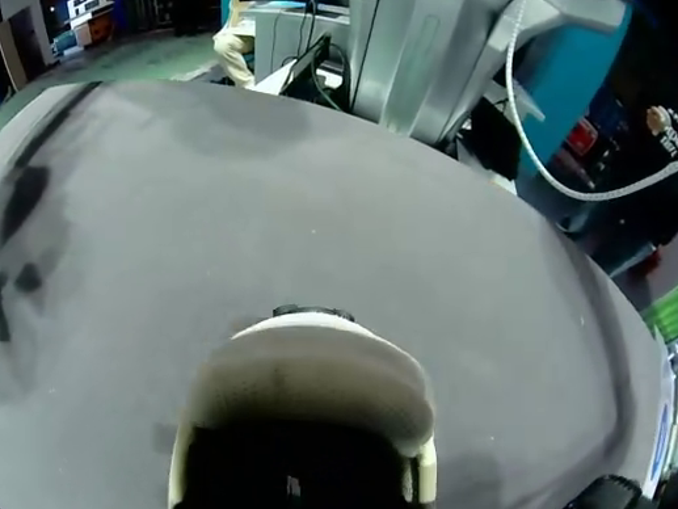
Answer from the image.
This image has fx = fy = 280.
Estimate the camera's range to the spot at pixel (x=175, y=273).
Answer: Maybe 15.1 cm.
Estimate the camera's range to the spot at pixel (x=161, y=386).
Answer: Maybe 11.6 cm.
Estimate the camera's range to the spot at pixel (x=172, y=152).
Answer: Maybe 20.5 cm.
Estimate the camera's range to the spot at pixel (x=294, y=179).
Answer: Maybe 21.1 cm.
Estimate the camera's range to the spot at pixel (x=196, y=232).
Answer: Maybe 16.9 cm.
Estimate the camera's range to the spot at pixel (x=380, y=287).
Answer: Maybe 17.8 cm.
